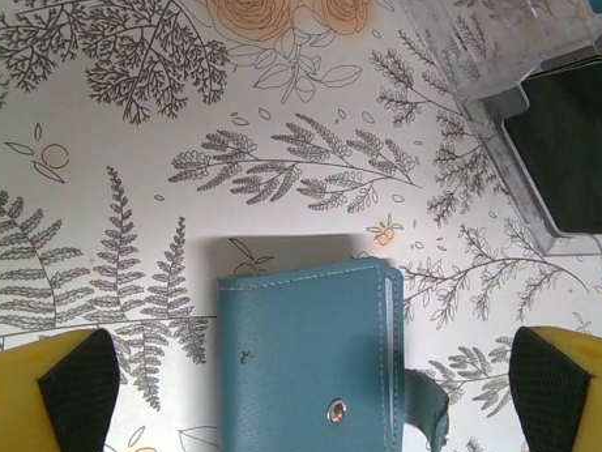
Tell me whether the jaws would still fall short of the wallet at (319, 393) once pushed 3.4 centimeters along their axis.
Yes.
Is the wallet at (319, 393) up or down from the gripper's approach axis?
Down.
